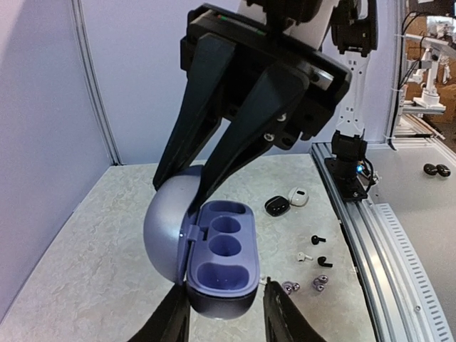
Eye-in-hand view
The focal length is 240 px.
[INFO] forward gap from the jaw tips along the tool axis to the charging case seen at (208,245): 0.9 centimeters
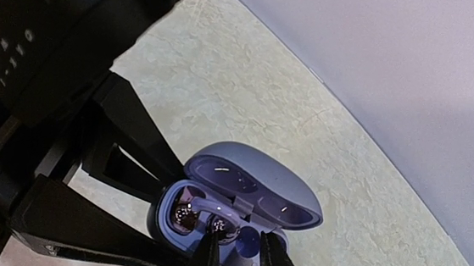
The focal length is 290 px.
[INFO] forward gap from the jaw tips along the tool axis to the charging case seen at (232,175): 2.0 centimeters
